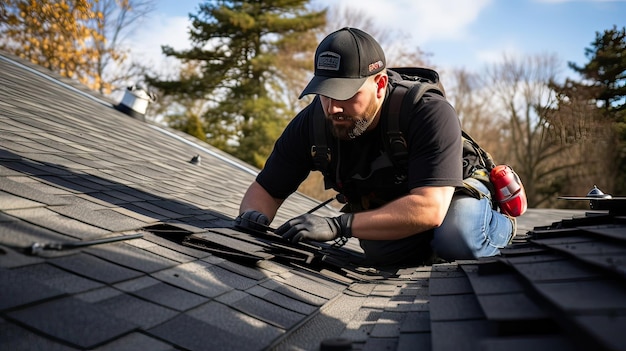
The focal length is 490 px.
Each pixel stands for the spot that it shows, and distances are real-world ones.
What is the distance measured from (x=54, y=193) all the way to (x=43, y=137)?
120 cm

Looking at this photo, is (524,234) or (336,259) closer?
(336,259)

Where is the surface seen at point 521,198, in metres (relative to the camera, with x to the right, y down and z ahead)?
(1.31, 0.14, 3.06)

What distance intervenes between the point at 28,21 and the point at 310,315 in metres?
17.7

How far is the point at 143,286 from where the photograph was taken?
4.38 feet

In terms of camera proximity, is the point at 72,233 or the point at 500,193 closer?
the point at 72,233

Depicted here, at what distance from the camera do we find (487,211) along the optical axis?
279cm

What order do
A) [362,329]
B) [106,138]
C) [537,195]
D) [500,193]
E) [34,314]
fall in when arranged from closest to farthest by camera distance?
[34,314]
[362,329]
[500,193]
[106,138]
[537,195]

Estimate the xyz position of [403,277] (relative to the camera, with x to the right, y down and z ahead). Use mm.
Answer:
(427, 481, 2291)

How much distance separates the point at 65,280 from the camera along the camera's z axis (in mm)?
1189

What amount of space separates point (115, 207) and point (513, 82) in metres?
8.70

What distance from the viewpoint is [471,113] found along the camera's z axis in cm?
2142

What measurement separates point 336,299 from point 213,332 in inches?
26.3

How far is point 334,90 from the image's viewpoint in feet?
7.45

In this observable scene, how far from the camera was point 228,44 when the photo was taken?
1806 cm

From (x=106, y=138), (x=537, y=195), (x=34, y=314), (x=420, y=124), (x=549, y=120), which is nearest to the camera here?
(x=34, y=314)

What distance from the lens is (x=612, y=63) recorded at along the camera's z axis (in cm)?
358

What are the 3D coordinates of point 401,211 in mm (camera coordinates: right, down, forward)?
(407, 166, 2236)

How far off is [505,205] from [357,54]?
1478 mm

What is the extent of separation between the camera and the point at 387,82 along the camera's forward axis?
2.51 m

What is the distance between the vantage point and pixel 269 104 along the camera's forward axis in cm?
1744

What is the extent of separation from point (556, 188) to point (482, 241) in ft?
24.0

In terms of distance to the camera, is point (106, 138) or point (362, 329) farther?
point (106, 138)
